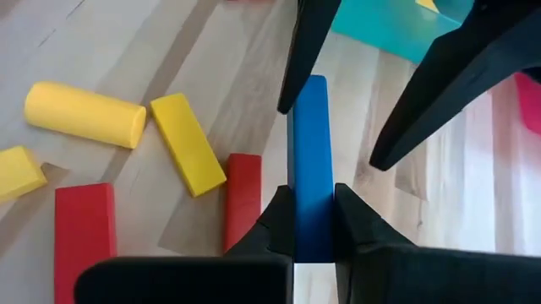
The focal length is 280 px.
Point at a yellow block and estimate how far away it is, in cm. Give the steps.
Location: (196, 160)
Edges: (165, 97), (210, 189)
Size in the image = √((210 − 165)² + (189 − 97)²) = 102 px
True size ≈ 7.5 cm
Depth = focal length × true size / size in the image = 280 × 7.5 / 102 = 20.6 cm
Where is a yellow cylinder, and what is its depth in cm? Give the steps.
Location: (68, 110)
Edges: (79, 135), (90, 92)
Size in the image = √((90 − 79)² + (135 − 92)²) = 44 px
True size ≈ 2.8 cm
Depth = focal length × true size / size in the image = 280 × 2.8 / 44 = 17.8 cm
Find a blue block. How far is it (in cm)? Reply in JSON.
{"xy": [310, 182], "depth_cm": 10.1}
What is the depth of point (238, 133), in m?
0.23
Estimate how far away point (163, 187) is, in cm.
19.4
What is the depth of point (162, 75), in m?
0.22
